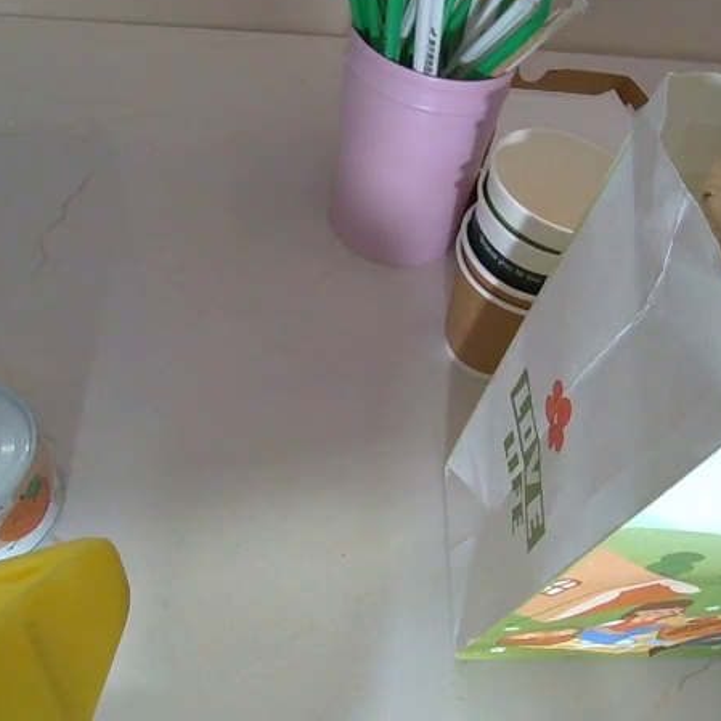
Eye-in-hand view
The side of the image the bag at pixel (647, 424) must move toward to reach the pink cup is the left.
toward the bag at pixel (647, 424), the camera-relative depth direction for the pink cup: closer
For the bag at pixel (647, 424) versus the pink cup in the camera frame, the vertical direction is down.
